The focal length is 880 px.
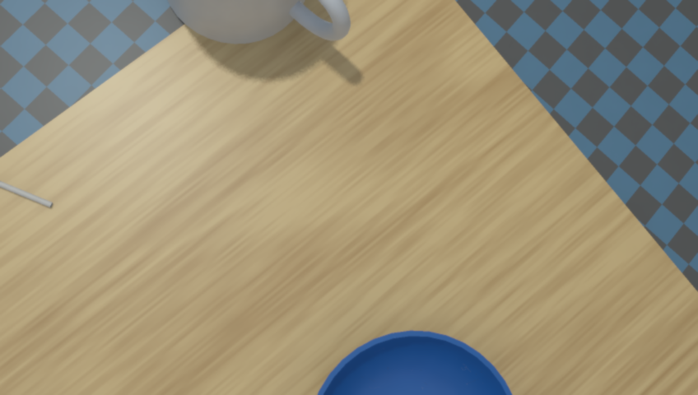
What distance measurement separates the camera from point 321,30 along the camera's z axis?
0.508 m

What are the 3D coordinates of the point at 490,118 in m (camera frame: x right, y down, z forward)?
(0.087, -0.049, 0.546)

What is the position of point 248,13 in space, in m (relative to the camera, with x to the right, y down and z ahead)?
(-0.055, -0.101, 0.484)

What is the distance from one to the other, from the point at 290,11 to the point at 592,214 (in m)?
0.221

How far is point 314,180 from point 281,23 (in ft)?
0.313

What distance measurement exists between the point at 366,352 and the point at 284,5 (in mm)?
199

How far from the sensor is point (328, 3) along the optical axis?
0.465 meters

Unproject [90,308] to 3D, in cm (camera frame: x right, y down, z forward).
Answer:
(-14.6, 6.3, 50.0)

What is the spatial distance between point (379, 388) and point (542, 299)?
4.42 inches

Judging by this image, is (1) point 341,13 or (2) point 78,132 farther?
(2) point 78,132

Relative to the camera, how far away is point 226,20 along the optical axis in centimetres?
49.3

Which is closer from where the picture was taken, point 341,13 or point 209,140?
point 341,13

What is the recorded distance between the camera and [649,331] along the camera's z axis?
21.18 inches

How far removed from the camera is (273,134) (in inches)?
20.76

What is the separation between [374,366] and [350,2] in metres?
0.222

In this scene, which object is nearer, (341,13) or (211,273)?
(341,13)

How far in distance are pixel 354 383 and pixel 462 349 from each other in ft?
0.210

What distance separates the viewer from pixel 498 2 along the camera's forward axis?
560 millimetres

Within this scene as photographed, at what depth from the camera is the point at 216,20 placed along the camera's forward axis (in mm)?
497

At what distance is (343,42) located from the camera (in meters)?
0.541

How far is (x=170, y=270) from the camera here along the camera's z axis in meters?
0.508
